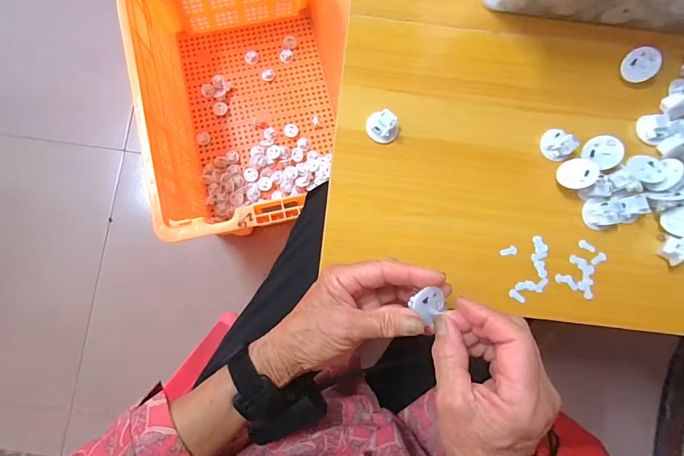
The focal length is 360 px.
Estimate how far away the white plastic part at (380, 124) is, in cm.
36.1
